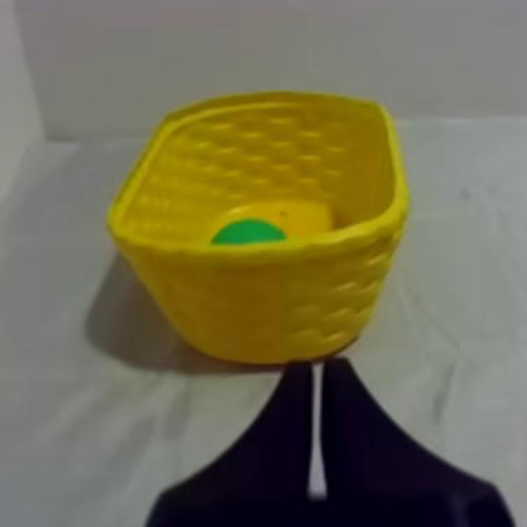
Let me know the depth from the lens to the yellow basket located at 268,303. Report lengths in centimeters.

32.1 cm

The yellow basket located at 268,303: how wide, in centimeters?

17.6 cm

